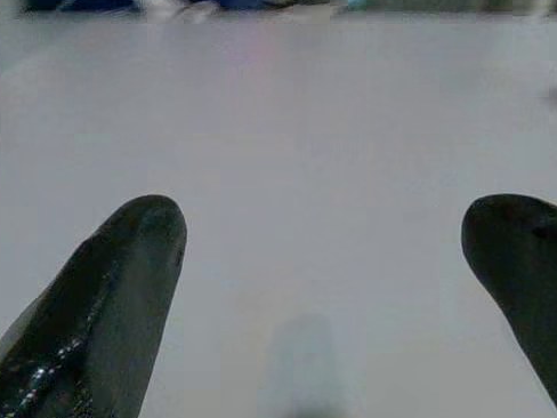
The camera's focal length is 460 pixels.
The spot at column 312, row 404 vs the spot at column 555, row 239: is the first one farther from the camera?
Yep
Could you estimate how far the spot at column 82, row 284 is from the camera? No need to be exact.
68 millimeters
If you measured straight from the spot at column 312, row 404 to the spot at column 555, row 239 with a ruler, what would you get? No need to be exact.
90 millimeters
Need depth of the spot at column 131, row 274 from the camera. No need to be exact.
75 millimeters
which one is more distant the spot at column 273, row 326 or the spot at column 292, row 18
The spot at column 292, row 18
